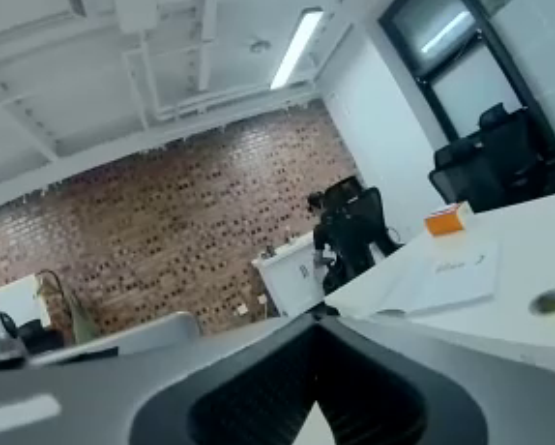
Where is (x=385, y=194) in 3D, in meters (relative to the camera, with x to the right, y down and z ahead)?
(1.347, -0.329, 3.450)

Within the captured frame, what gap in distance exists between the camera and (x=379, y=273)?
0.91 m

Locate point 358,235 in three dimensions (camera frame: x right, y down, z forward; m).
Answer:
(0.578, 0.099, 2.041)

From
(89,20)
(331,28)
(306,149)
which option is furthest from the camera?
(306,149)

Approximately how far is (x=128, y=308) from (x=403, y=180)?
3243 millimetres

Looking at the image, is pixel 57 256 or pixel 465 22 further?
pixel 57 256

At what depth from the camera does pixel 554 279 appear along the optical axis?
0.36 meters

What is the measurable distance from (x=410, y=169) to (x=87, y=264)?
11.598 feet

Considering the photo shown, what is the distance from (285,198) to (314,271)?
0.97m

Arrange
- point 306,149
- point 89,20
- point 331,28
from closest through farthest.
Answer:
point 89,20
point 331,28
point 306,149

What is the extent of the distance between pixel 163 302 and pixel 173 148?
1675mm

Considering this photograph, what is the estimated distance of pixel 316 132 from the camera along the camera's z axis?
3684 millimetres

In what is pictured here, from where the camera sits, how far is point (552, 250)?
1.381 feet

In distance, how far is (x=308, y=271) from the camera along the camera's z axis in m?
2.97

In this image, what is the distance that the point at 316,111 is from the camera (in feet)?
12.23

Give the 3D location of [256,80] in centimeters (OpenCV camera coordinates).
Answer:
(-28.1, -163.7, 313.1)

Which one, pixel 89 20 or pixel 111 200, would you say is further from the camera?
pixel 111 200

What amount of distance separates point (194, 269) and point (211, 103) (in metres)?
1.81

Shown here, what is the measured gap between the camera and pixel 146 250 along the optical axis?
9.879 ft

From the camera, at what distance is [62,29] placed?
62.05 inches

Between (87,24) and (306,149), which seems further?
(306,149)

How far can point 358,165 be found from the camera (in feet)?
12.08

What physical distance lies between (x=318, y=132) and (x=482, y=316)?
356.1 centimetres
